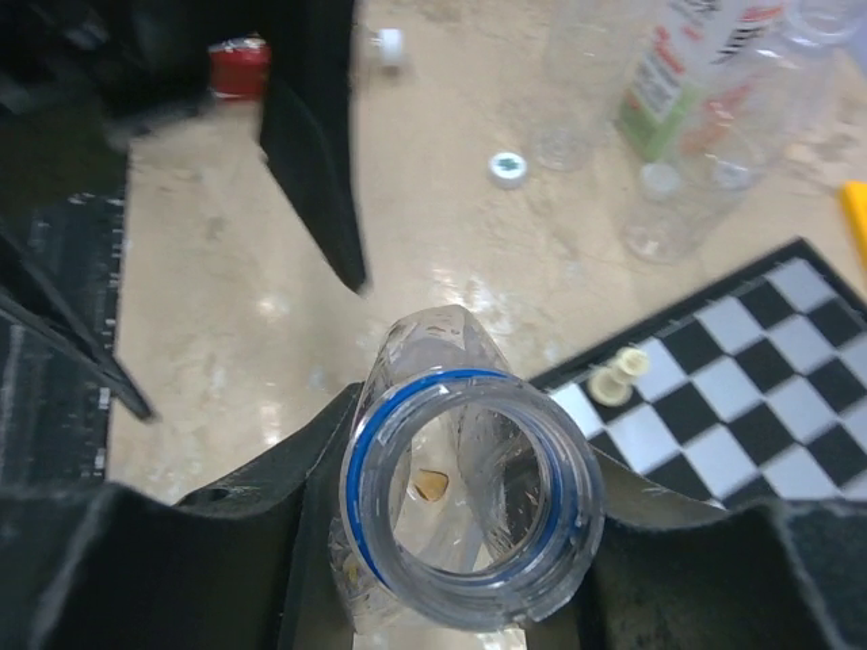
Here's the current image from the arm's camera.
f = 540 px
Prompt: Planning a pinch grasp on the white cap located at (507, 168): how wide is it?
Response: ~3.2 cm.

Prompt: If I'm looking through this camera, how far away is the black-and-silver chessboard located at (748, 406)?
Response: ~35.6 cm.

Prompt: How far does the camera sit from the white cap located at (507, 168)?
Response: ~44.6 cm.

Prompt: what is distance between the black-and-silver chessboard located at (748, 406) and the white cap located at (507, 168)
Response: ~25.8 cm.

